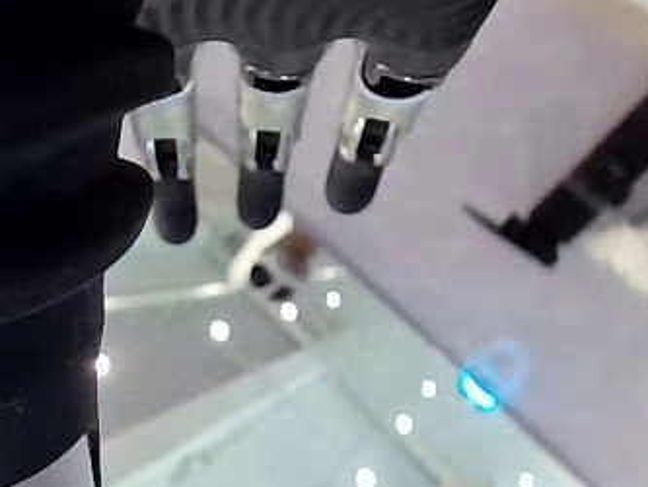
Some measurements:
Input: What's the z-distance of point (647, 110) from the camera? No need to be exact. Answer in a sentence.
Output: Point (647, 110) is at a depth of 52 cm.
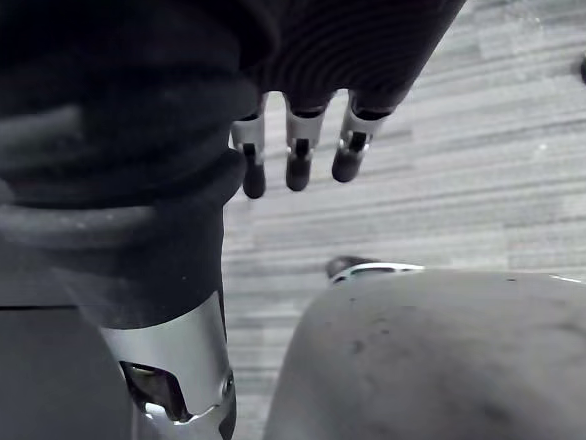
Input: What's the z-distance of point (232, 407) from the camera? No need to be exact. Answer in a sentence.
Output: Point (232, 407) is at a depth of 9 cm.
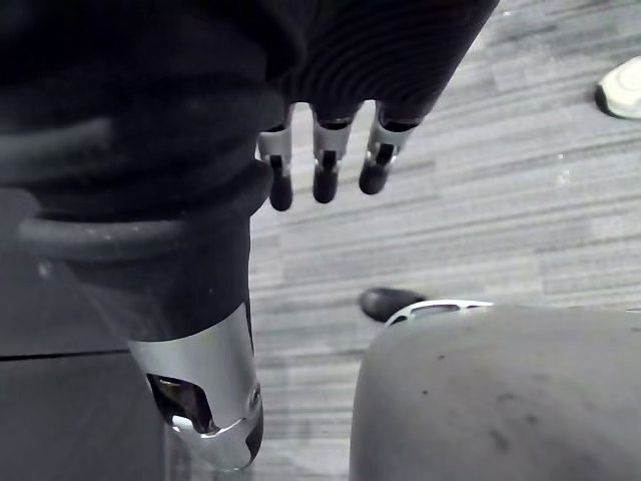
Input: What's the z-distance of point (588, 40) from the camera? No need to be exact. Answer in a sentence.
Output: Point (588, 40) is at a depth of 54 cm.
